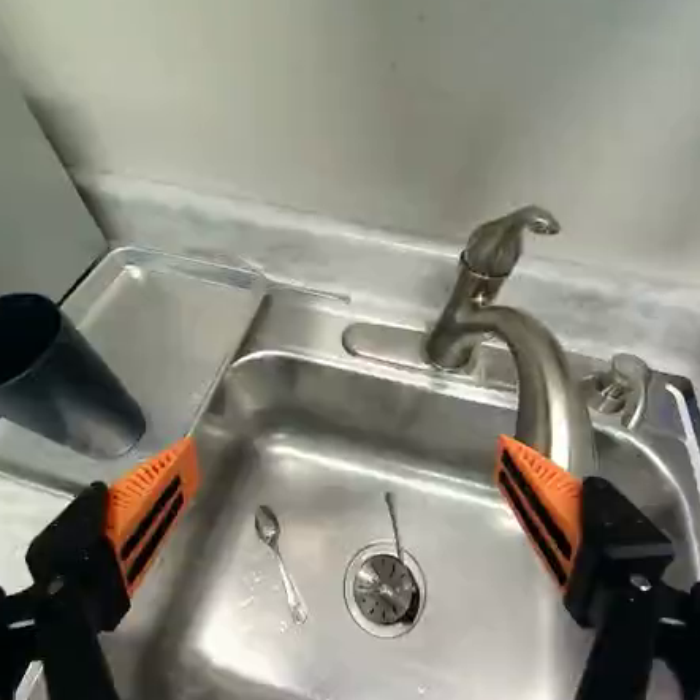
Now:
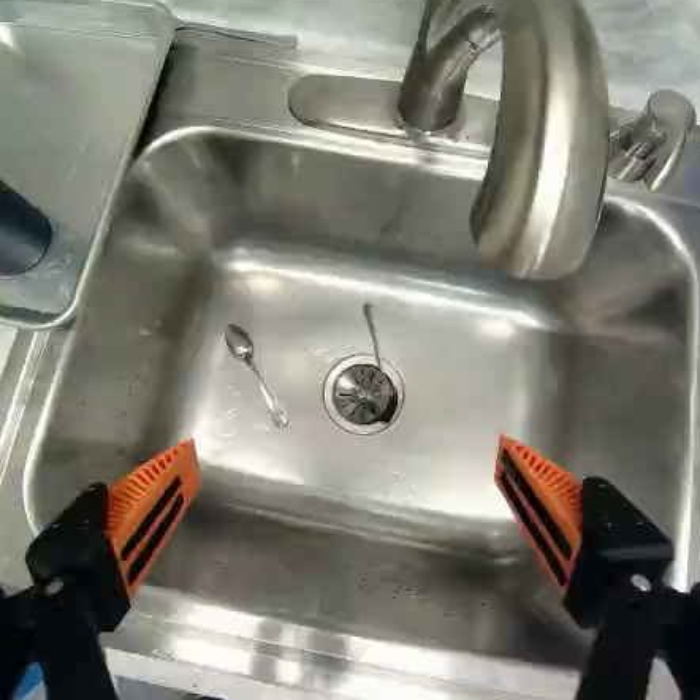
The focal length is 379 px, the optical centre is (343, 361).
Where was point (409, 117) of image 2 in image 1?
[435, 358]
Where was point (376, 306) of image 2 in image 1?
[396, 495]
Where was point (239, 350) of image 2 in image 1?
[267, 533]
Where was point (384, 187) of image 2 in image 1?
[412, 402]
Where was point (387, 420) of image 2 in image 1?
[409, 622]
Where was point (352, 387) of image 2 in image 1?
[372, 579]
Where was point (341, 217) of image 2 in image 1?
[373, 419]
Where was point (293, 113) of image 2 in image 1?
[345, 347]
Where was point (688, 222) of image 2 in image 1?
[664, 447]
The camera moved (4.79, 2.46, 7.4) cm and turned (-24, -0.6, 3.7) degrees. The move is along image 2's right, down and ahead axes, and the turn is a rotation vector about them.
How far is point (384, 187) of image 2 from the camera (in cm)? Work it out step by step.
Match in image 1: (412, 402)
Lens distortion: small
Corrected for the turn = (412, 402) rotated by (24, 0.6, -3.7) degrees = (417, 234)
Disparity in y = 234 - 187 = 47 px
Pixels from centre = 234 - 361 = -127 px
Depth = (focal length × move down - pixels from centre × move ahead) / disparity = (379 × 2.46 - (-127) × 7.4) / 47 = (932.34 - (-939.8)) / 47 = 1872.14 / 47 = 39.8 cm
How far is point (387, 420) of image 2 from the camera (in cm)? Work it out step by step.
Match in image 1: (409, 622)
Lens distortion: small
Corrected for the turn = (409, 622) rotated by (24, 0.6, -3.7) degrees = (412, 428)
Disparity in x = 412 - 387 = 25 px
Pixels from centre = 412 - 343 = 69 px
Depth = (focal length × move right - pixels from centre × move ahead) / disparity = (379 × 4.79 - 69 × 7.4) / 25 = (1815.41 - 510.6) / 25 = 1304.81 / 25 = 52.2 cm
